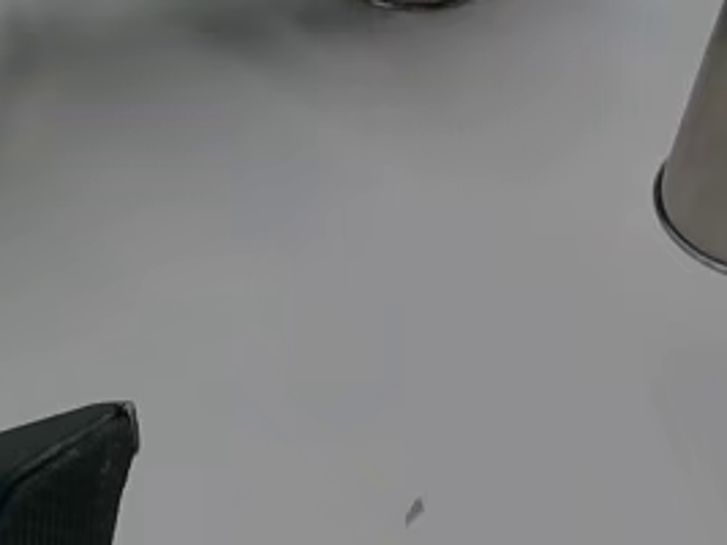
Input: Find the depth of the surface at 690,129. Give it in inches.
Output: 11.5
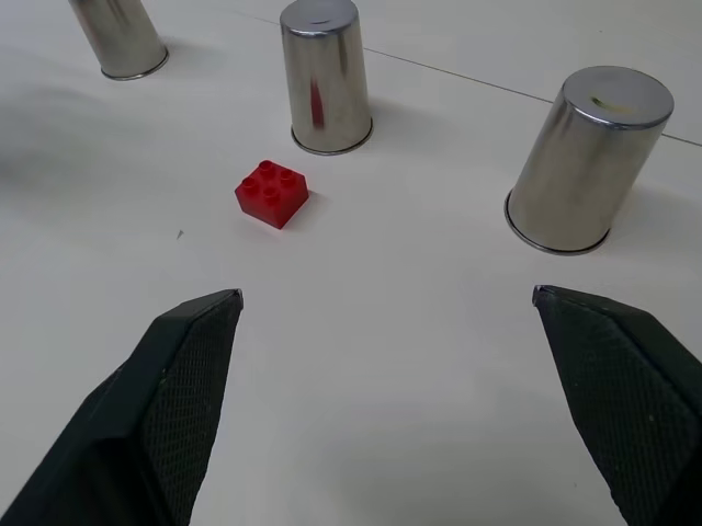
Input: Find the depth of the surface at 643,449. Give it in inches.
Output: 2.6
